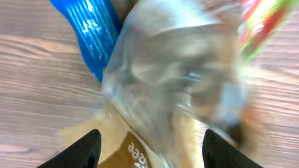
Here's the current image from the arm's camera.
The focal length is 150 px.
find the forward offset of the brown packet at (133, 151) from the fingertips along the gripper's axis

0.032 meters.

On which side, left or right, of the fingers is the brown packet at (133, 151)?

Left.

